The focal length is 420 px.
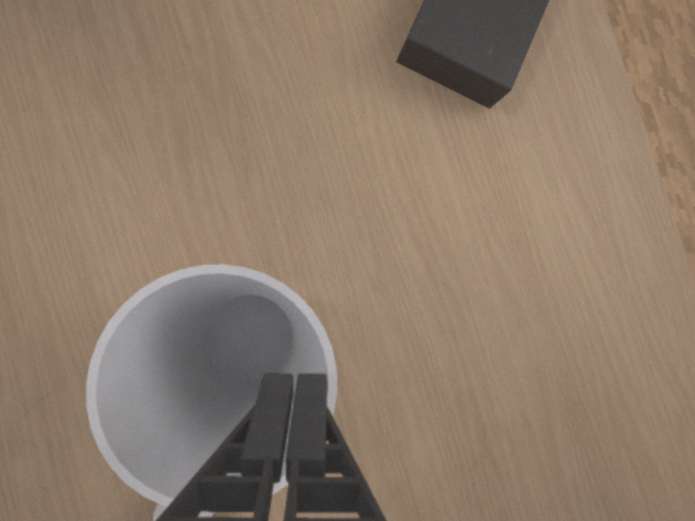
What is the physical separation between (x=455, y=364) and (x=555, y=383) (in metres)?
0.068

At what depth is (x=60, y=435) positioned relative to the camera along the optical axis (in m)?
0.232

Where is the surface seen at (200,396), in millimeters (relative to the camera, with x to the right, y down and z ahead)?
(-71, 66, 201)

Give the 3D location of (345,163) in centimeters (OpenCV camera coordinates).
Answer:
(-0.2, -6.1, 25.9)

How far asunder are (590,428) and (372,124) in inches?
9.47

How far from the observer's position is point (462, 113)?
27.1 cm

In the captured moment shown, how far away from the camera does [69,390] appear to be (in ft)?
0.765

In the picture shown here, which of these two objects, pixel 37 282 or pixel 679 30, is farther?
pixel 679 30

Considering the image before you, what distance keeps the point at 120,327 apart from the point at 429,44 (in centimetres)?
21.7

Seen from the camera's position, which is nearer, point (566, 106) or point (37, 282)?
point (37, 282)

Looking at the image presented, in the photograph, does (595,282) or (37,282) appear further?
(595,282)

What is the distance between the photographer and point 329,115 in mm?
259

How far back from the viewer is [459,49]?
0.241 meters

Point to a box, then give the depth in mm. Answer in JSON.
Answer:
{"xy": [479, 23], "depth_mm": 244}

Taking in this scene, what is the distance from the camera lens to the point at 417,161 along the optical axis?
26.5 centimetres

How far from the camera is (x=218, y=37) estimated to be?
0.252m

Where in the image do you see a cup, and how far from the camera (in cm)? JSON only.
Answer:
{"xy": [195, 370], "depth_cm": 21.4}

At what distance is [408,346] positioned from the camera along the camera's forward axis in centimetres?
26.0

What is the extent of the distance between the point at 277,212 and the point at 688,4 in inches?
65.82
